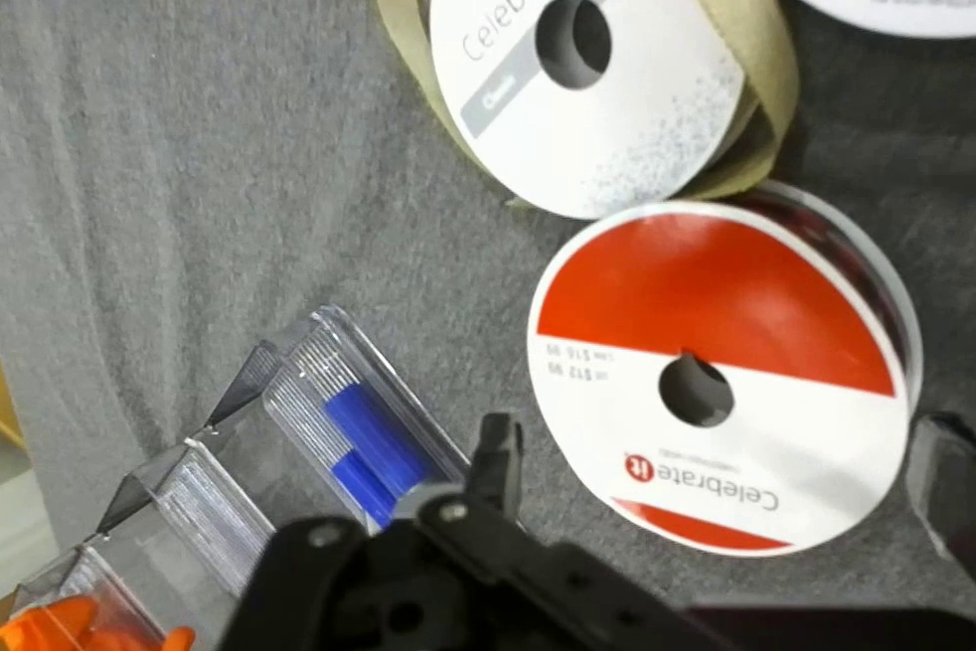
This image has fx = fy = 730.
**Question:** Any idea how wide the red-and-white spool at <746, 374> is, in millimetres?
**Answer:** Roughly 98 mm.

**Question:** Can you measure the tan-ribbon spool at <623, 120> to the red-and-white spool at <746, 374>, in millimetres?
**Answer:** Around 66 mm.

